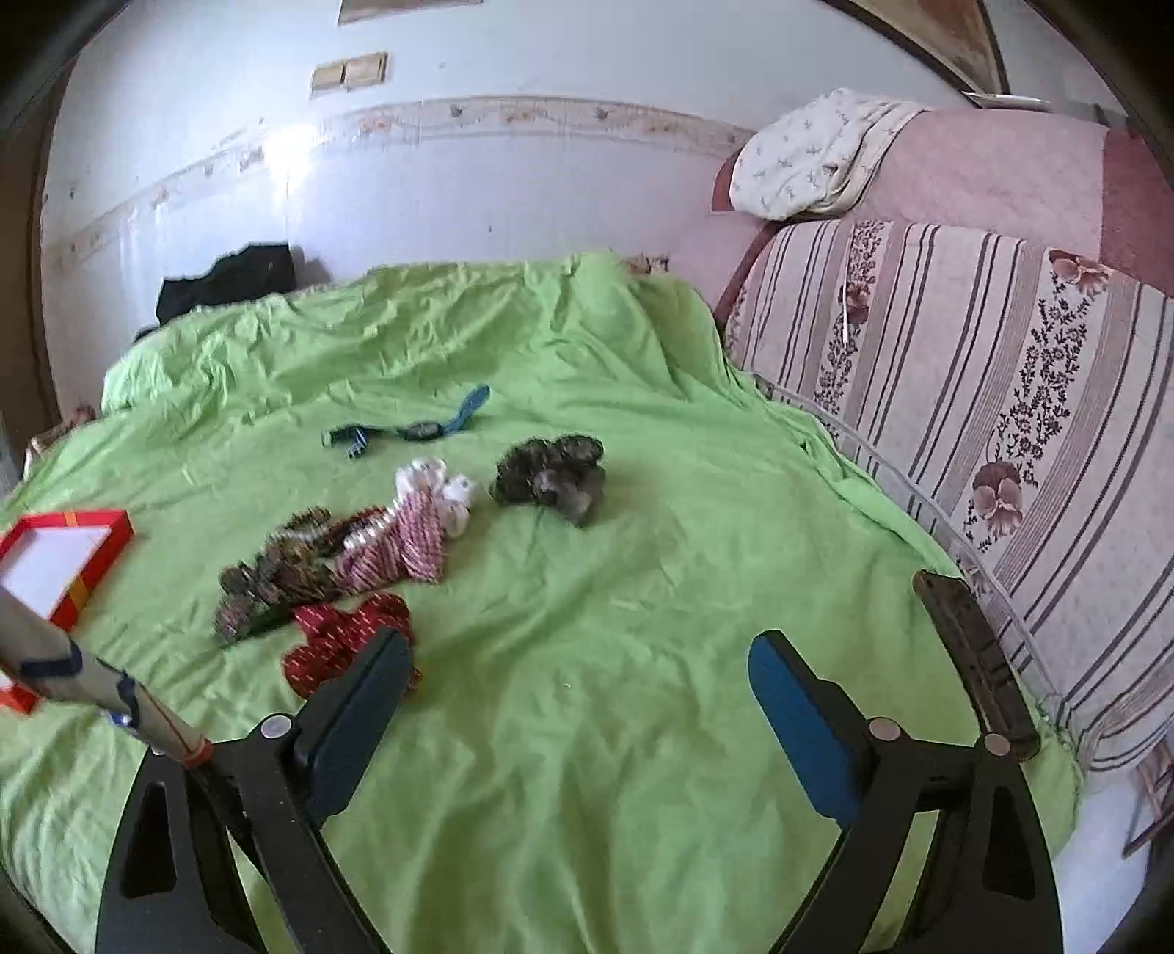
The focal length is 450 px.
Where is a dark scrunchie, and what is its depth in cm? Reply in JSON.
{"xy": [552, 477], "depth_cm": 34.3}
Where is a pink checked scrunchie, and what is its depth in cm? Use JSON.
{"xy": [411, 547], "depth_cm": 29.8}
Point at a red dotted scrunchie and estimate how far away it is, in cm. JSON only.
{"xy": [345, 638], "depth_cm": 21.5}
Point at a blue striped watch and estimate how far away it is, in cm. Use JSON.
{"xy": [411, 434], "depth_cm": 50.5}
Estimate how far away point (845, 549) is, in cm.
32.4
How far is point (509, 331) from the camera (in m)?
0.599
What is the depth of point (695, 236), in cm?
77.9
